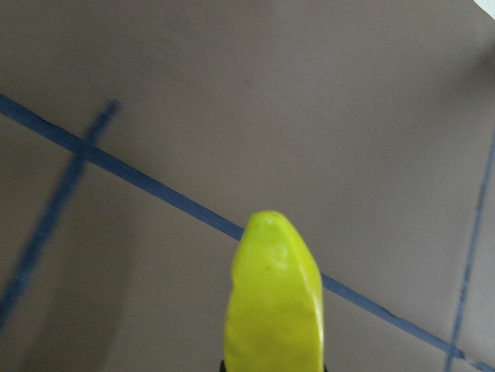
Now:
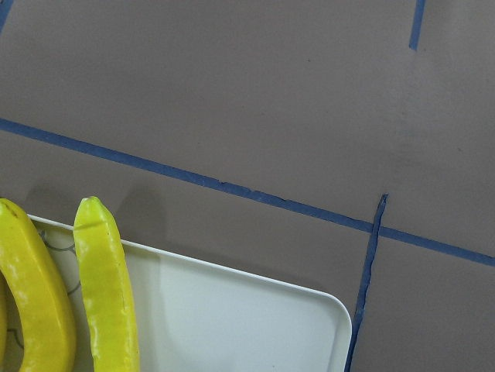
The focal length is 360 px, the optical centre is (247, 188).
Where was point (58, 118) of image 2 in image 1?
out of view
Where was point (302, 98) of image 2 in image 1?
out of view
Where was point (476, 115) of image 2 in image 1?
[281, 48]
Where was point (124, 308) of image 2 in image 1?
out of view
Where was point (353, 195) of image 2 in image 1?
[58, 85]
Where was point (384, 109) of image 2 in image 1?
out of view
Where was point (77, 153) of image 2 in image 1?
out of view
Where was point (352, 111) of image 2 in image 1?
out of view
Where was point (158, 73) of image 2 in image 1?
out of view
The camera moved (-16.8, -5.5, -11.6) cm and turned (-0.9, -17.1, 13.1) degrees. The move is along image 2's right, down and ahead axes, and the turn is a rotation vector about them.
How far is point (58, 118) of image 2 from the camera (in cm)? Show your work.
Match in image 1: out of view, so can't triangulate
Estimated depth ≈ 32.7 cm
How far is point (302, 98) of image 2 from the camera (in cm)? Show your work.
Match in image 1: out of view, so can't triangulate
Estimated depth ≈ 36.9 cm
